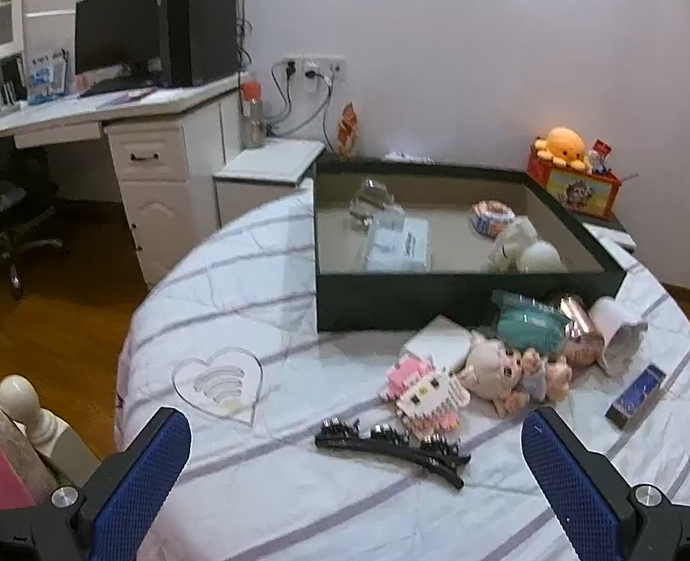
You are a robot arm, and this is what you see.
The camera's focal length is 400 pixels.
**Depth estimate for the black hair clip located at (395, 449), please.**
21.4 cm, roughly.

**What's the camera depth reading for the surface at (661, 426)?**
Depth: 22.0 cm.

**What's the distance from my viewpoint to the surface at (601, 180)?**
I'd estimate 114.0 cm.

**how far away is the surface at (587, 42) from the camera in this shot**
Maybe 105.4 cm.

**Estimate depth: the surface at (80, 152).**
That's 171.1 cm.

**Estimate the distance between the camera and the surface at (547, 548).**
Close to 16.2 cm.

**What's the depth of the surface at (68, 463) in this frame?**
46.9 cm.

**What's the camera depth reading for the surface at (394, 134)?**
I'd estimate 143.4 cm.

